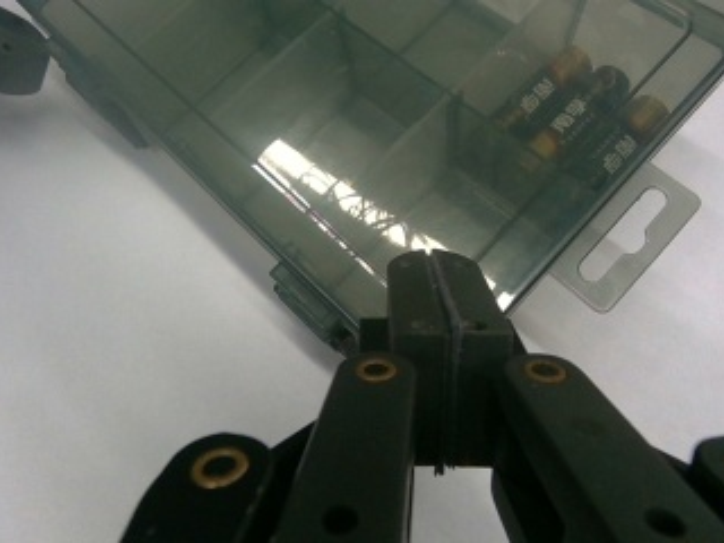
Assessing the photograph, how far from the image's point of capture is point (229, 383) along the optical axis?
0.167m

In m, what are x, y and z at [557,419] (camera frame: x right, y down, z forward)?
(0.025, 0.019, 0.061)

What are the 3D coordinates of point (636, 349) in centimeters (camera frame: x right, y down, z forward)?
(8.6, 2.4, 14.9)

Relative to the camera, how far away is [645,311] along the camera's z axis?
152 millimetres

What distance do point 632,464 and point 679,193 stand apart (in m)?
0.143

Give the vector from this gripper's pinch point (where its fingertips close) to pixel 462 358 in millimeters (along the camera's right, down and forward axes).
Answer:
(2, 7, -35)

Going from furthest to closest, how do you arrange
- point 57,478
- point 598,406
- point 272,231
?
point 57,478, point 272,231, point 598,406

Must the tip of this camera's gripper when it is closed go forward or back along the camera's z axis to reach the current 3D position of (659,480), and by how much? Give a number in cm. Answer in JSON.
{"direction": "back", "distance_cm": 6.2}

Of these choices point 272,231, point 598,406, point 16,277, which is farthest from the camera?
point 16,277

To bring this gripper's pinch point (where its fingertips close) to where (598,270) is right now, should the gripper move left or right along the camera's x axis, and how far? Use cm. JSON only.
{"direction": "right", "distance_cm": 6.4}

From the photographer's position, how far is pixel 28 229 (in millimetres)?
199

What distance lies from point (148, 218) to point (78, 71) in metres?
0.057

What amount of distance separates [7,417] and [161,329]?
6.1 centimetres

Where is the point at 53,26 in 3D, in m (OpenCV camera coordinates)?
(-0.107, -0.085, 0.175)

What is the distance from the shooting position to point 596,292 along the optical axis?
15.5 centimetres

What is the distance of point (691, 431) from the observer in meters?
0.140

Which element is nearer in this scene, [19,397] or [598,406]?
[598,406]

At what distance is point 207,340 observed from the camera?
0.173 m

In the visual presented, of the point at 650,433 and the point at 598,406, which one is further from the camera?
the point at 650,433

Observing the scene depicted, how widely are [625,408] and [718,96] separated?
0.387 feet

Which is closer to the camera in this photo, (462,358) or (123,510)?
(462,358)

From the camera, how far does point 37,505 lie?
165 mm

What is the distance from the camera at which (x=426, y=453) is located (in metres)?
0.081

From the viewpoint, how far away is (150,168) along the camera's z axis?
0.199m

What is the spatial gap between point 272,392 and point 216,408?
0.020 metres

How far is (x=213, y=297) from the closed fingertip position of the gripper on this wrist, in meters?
0.093

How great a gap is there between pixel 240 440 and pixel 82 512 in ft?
0.451
